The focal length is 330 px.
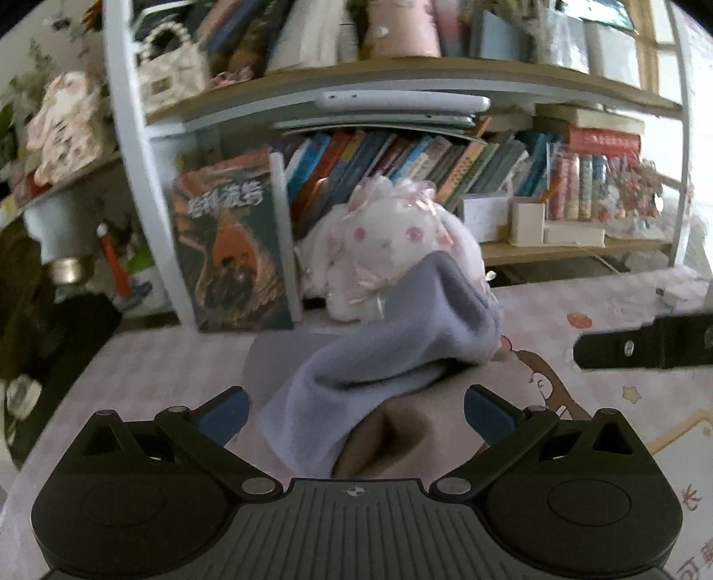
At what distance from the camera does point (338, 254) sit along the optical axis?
1.295 ft

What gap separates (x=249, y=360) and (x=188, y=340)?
0.142m

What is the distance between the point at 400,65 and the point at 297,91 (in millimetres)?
163

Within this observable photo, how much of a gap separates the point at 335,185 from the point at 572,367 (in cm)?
39.8

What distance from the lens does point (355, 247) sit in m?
0.378

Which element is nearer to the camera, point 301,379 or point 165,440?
point 165,440

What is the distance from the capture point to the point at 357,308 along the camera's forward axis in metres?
0.406

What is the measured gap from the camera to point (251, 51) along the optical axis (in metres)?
0.350

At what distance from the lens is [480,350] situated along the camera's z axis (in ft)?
0.608

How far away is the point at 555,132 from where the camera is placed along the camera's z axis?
1.536ft

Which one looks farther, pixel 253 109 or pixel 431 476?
pixel 253 109

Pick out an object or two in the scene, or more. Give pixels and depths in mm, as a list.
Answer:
- cloth (383, 357): 161 mm

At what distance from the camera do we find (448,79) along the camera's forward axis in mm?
409

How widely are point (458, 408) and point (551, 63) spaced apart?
44.4 centimetres

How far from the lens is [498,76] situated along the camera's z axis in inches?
14.73

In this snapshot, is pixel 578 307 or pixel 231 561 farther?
pixel 578 307

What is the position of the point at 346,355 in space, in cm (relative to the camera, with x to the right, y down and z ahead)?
(-0.5, 2.3, 15.9)

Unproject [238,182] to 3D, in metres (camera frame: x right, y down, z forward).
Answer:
(-0.148, -0.156, 0.374)
